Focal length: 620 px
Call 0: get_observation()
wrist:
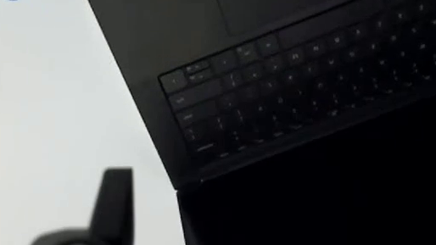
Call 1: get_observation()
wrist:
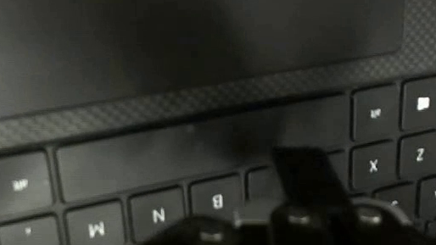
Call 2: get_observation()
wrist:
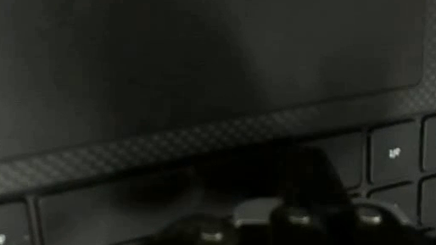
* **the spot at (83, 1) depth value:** 13.7 centimetres
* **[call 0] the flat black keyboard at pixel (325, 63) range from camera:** 55.3 centimetres
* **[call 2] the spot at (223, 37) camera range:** 15.4 centimetres
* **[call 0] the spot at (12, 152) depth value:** 54.9 centimetres
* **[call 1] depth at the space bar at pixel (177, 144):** 18.1 centimetres
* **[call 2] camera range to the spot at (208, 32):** 15.2 centimetres
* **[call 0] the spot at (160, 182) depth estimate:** 59.0 centimetres
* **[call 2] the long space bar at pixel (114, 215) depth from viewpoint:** 15.4 centimetres
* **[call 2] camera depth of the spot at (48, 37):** 13.6 centimetres
